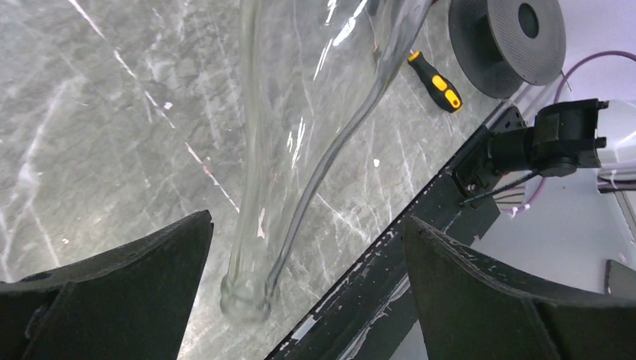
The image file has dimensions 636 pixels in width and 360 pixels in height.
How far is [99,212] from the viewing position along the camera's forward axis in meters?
0.278

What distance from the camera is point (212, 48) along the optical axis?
0.334 metres

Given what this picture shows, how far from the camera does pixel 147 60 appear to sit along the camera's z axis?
1.001 feet

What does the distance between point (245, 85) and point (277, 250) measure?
17.6 cm

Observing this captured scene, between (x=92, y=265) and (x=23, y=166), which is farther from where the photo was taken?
(x=23, y=166)

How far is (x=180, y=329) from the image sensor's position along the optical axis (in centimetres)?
11.8

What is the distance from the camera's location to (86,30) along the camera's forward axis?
0.936ft

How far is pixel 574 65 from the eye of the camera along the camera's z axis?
62.6 cm

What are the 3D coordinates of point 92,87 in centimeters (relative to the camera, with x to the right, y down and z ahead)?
(-19.5, -8.0, 28.3)

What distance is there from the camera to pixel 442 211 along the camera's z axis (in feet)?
1.512

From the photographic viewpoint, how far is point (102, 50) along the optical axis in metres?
0.289

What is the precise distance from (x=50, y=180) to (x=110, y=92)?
0.289 ft

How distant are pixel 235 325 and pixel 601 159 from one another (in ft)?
1.486

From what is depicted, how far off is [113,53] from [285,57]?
0.166 metres

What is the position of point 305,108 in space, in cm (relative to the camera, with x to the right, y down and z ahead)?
(-1.4, -8.1, 37.5)

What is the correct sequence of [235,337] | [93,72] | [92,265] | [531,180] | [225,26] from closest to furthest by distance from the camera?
1. [92,265]
2. [93,72]
3. [235,337]
4. [225,26]
5. [531,180]

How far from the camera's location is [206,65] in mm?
330

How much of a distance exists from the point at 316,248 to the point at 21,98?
0.963 ft

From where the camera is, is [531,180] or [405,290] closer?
[405,290]

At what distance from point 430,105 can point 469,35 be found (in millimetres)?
149

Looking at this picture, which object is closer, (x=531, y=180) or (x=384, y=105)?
(x=384, y=105)

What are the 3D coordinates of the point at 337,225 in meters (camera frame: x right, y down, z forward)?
(0.023, 0.052, 0.384)

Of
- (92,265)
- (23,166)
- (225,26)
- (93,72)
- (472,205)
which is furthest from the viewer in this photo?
(472,205)
